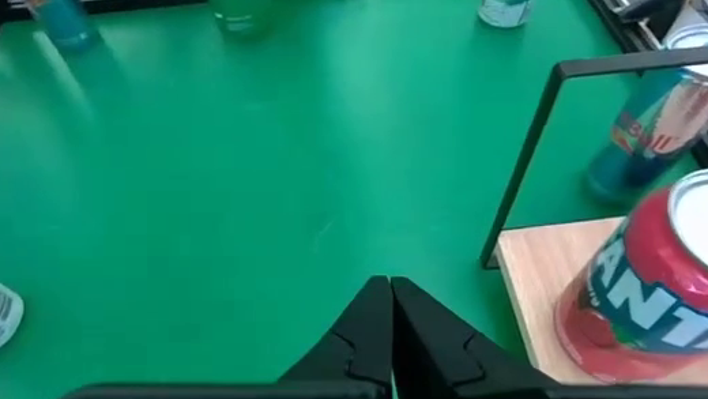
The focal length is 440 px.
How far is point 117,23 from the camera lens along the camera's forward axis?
54.5 cm

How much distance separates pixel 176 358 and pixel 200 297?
0.048 meters

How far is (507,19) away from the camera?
0.496 m

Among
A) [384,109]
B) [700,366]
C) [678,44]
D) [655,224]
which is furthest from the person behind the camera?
[384,109]

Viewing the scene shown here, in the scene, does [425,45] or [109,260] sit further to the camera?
[425,45]

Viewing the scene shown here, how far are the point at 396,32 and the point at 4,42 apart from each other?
47.2 cm

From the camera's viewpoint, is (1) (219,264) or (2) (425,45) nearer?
(1) (219,264)

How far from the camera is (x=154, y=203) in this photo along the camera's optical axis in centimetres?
38.6

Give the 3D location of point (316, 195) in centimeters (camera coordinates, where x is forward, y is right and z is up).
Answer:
(38.6, -3.3, 0.3)

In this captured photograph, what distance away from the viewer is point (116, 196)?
0.392m

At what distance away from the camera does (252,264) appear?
0.348 metres

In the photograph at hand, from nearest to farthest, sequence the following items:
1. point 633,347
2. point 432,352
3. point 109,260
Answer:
1. point 432,352
2. point 633,347
3. point 109,260

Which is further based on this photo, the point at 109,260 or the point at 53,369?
the point at 109,260

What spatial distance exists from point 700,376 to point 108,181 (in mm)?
464

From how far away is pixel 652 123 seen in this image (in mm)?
297

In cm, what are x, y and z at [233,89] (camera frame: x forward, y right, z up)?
(46.8, -12.7, 11.6)

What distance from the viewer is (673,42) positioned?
0.277m

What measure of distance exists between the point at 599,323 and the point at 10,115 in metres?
0.561

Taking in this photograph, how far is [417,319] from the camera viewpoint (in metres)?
0.080

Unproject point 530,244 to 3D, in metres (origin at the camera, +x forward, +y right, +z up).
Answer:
(0.299, 0.119, -0.031)

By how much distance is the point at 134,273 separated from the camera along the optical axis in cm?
34.7

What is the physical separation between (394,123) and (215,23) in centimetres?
26.9

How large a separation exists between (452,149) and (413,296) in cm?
33.5
